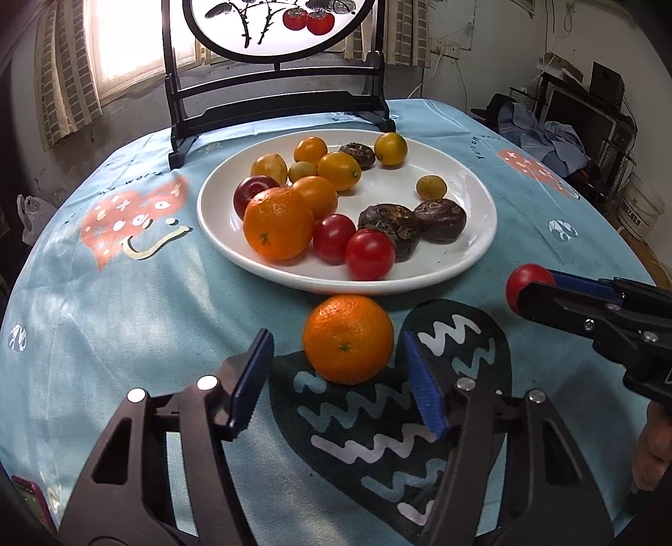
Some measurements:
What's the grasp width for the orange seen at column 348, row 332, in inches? 1.7 in
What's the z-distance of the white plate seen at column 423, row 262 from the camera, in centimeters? 17.4 cm
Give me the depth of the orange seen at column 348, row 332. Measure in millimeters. 109 mm
